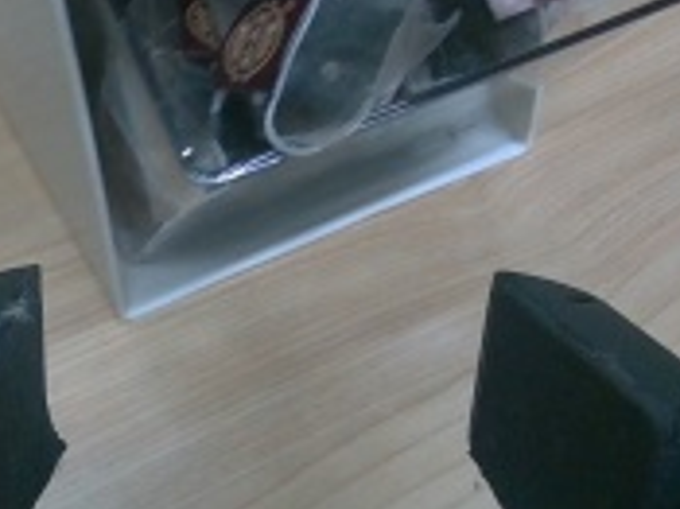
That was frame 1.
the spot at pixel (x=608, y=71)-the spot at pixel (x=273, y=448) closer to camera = The spot at pixel (x=273, y=448).
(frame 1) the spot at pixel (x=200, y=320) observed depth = 0.219 meters.
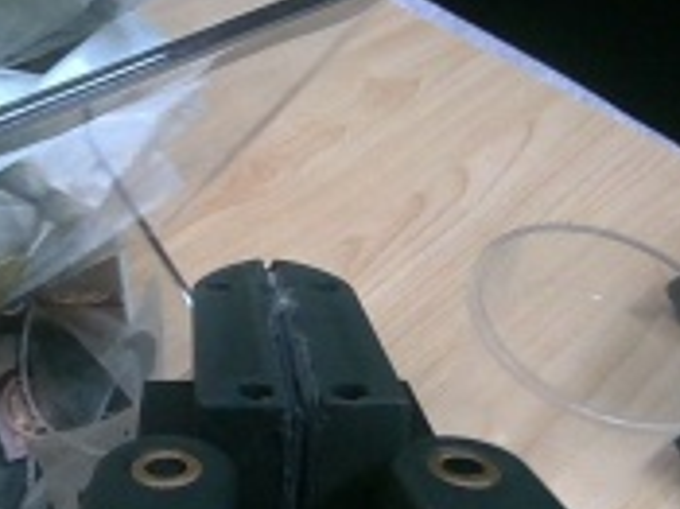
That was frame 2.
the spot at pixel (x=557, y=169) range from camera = 0.442 meters.
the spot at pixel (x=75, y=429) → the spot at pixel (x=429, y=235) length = 0.229 meters.
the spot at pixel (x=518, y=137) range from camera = 0.455 meters.
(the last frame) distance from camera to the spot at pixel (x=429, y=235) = 0.386 meters.
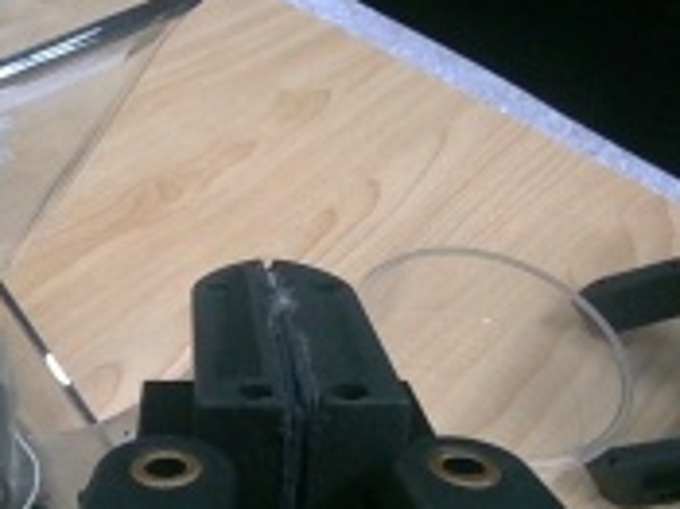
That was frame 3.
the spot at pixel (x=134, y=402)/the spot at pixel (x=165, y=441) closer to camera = The spot at pixel (x=165, y=441).
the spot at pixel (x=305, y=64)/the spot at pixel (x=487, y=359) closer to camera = The spot at pixel (x=487, y=359).
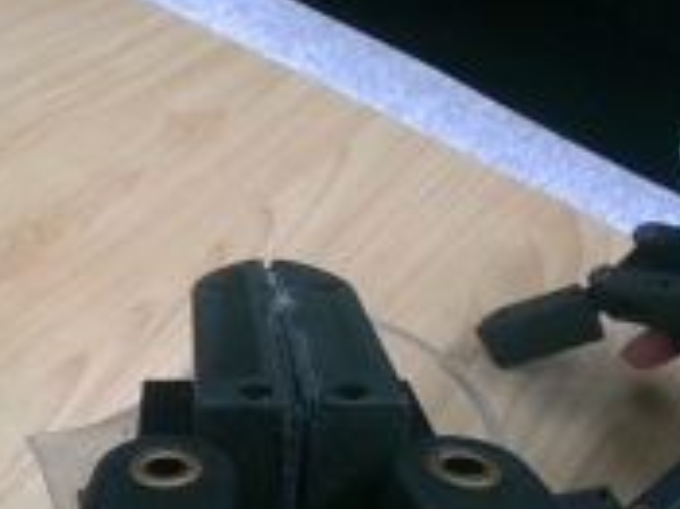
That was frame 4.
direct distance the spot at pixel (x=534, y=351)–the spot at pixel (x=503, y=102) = 1.037 meters.
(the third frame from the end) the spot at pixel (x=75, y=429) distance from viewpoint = 0.184 meters.
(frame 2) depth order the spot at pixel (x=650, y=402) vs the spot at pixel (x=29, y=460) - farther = The spot at pixel (x=650, y=402).
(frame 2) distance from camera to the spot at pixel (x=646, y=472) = 0.317 meters.
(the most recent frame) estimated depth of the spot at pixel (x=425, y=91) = 1.476 meters.
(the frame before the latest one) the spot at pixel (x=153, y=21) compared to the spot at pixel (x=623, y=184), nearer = The spot at pixel (x=153, y=21).
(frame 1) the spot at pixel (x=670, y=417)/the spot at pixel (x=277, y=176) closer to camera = The spot at pixel (x=670, y=417).
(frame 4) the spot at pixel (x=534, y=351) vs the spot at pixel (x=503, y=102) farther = The spot at pixel (x=503, y=102).
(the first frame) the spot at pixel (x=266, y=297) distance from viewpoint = 0.227 meters.
